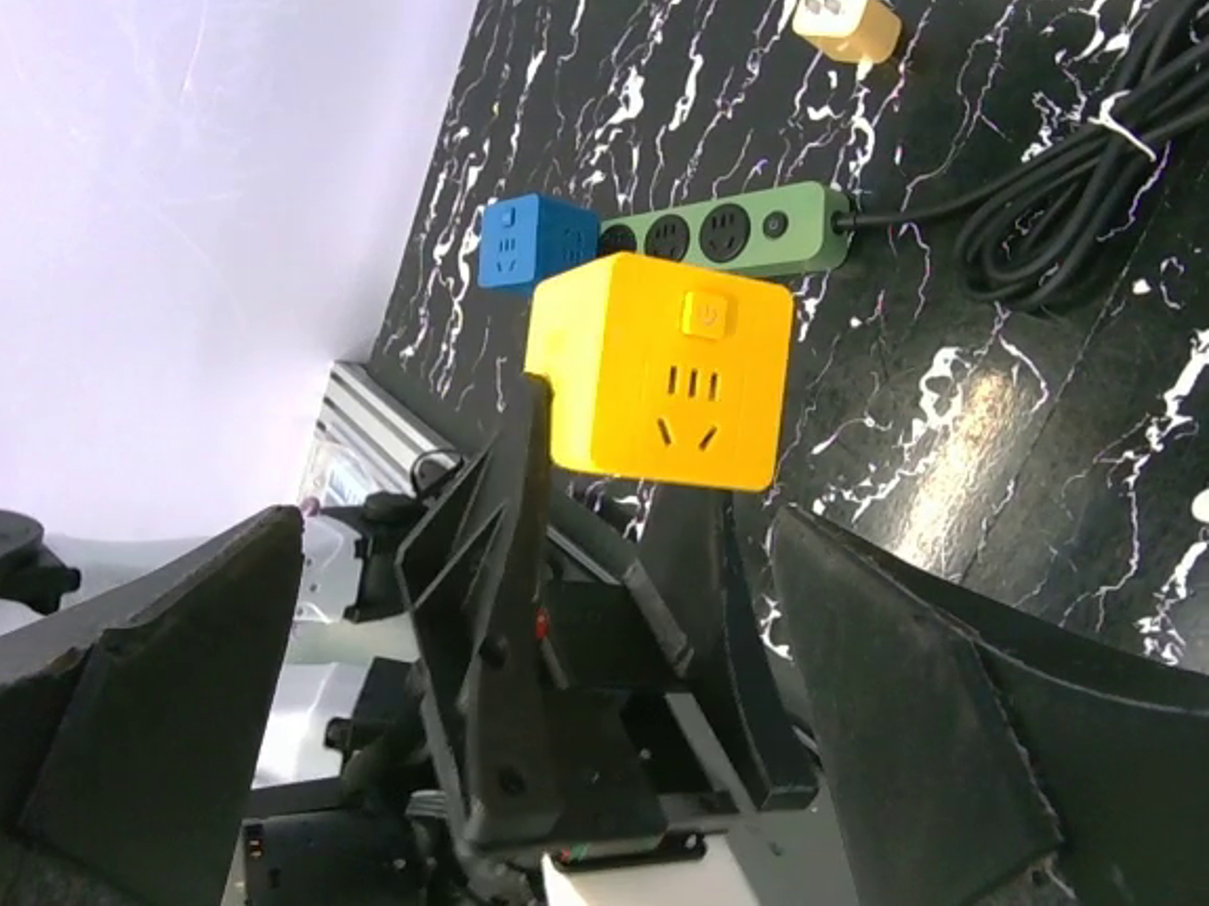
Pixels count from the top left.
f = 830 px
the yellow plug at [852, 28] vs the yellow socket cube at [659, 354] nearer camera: yellow socket cube
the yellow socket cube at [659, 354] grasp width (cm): 7.7
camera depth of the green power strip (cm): 47.7
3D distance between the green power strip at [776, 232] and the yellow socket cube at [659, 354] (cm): 29.2
